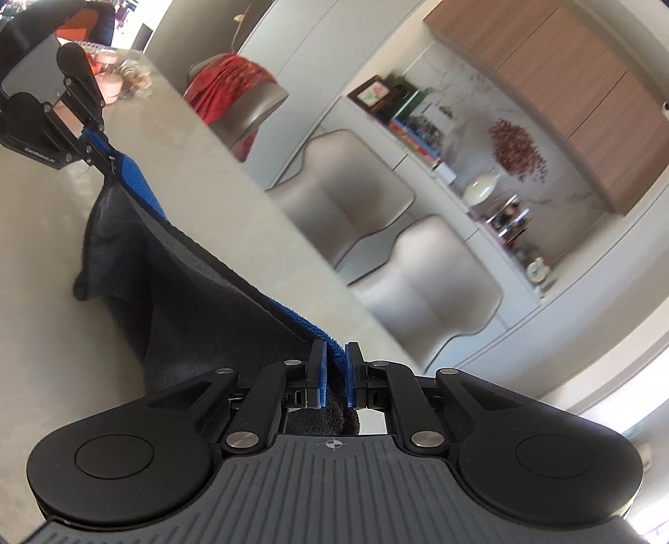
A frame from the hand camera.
By my estimate, the spot at (x=138, y=82) is 58.0 centimeters from the camera.
The segment joining the spot at (x=500, y=100) and the spot at (x=319, y=459) has a length of 164.6 centimeters.
The z-distance from the camera to the spot at (x=415, y=246) is 105.5 centimeters.
